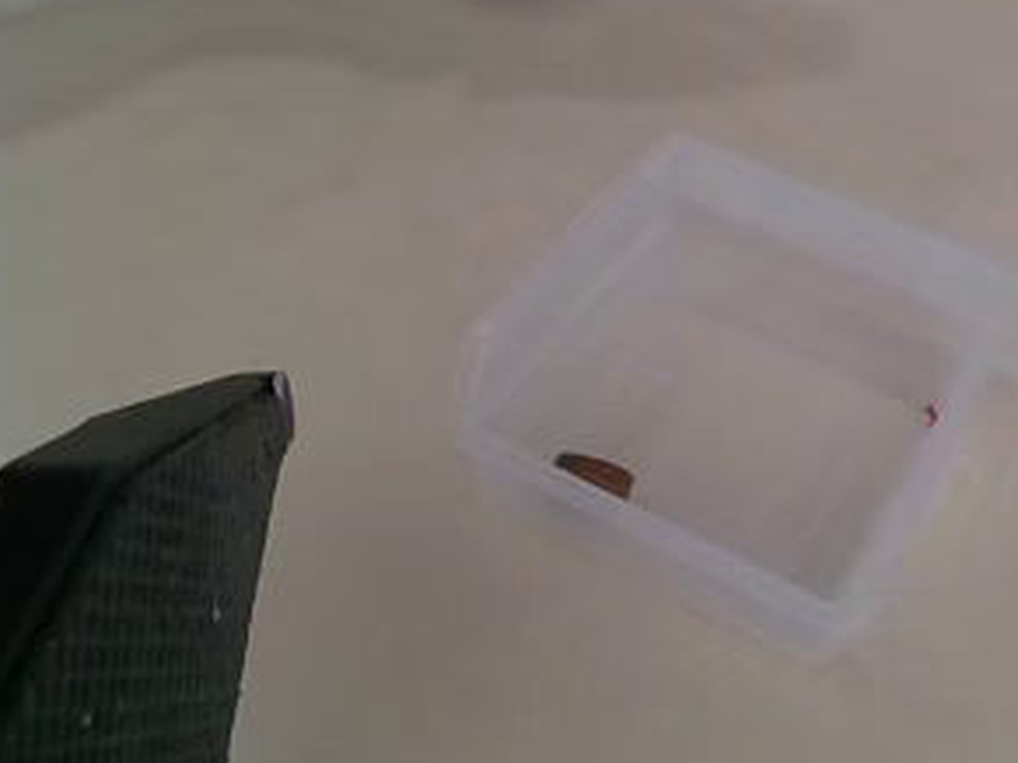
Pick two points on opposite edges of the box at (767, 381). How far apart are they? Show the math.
Real size ≈ 11.8 cm
Edges: (549, 253), (945, 485)
Size in the image = √((945 - 549)² + (485 - 253)²) = 459 px
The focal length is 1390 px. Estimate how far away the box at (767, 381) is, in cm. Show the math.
Distance = focal length × real size / size in the image = 1390 × 11.8 / 459 = 35.7 cm
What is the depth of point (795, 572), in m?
0.32
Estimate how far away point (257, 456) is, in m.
0.10
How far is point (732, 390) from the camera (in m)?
0.36
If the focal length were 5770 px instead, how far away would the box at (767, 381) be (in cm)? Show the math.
Distance = focal length × real size / size in the image = 5770 × 11.8 / 459 = 148.3 cm
